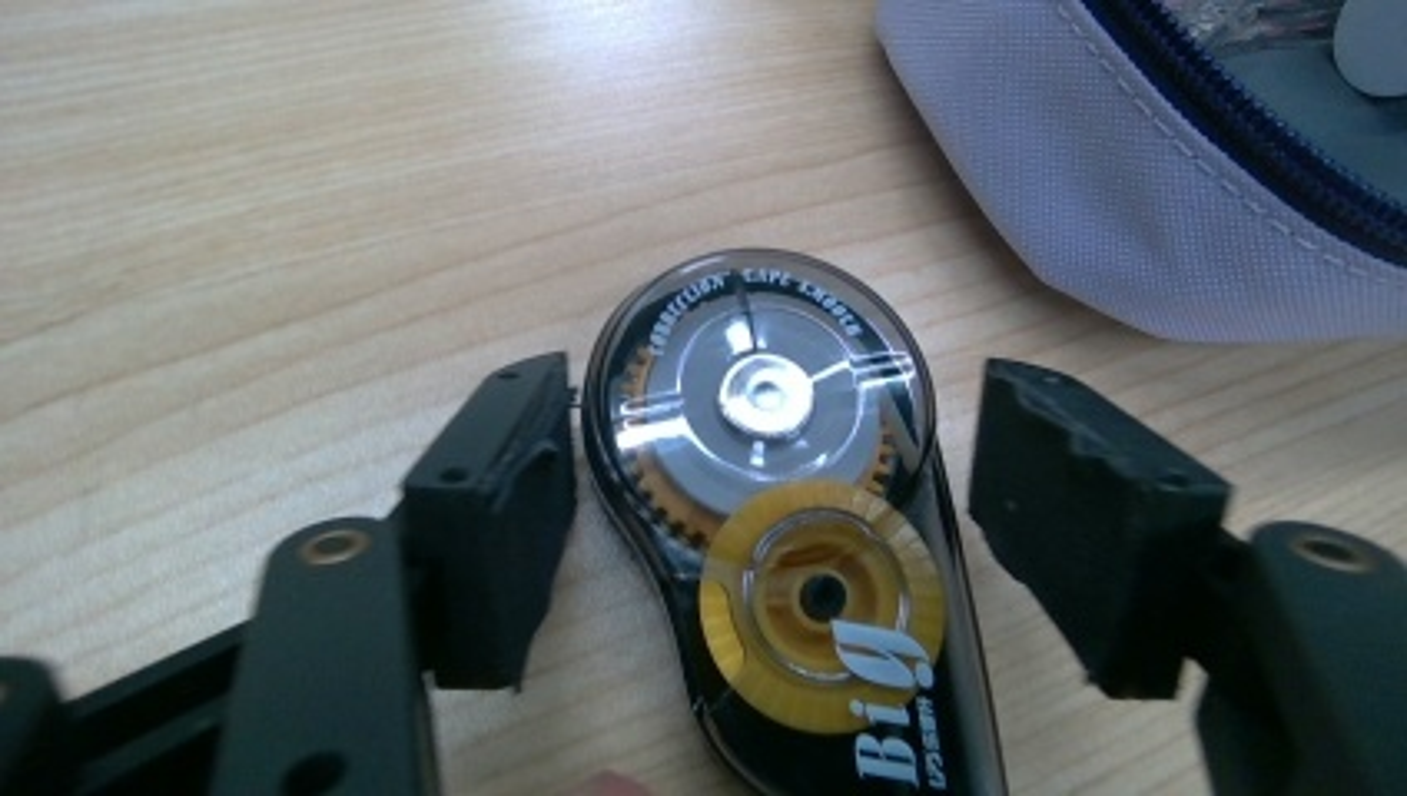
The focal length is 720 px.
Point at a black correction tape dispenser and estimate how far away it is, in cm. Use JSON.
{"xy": [758, 389], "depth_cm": 8.8}
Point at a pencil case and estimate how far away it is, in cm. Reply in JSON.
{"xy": [1179, 167], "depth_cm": 9.1}
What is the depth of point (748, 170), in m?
0.134
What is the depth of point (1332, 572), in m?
0.057
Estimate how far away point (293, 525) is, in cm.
10.3
